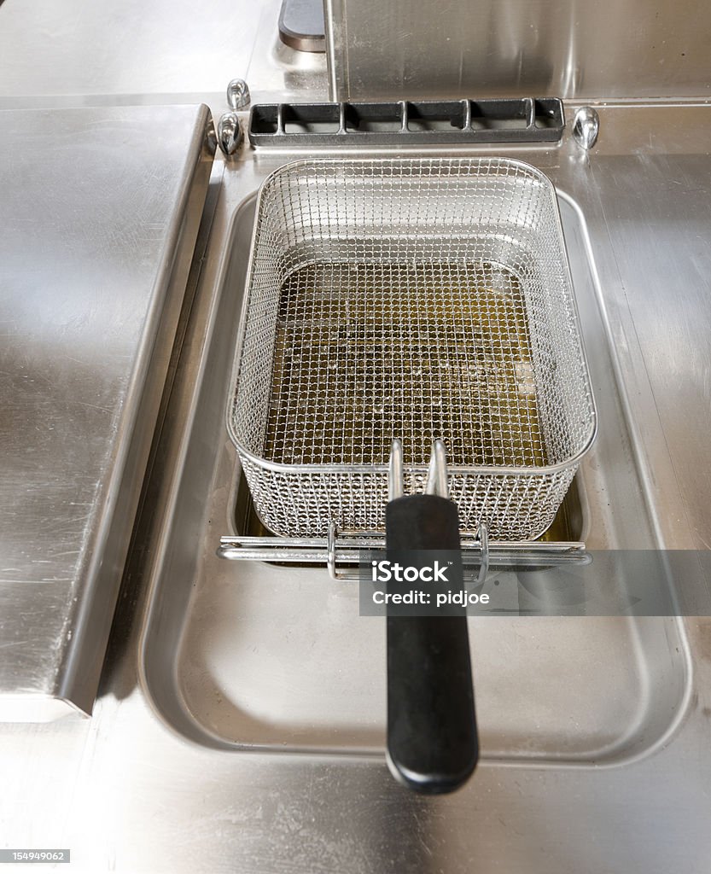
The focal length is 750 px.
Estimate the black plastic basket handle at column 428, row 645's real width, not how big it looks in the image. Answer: about 35 millimeters
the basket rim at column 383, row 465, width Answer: about 253 millimeters
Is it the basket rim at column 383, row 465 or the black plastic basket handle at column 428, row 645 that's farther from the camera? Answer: the basket rim
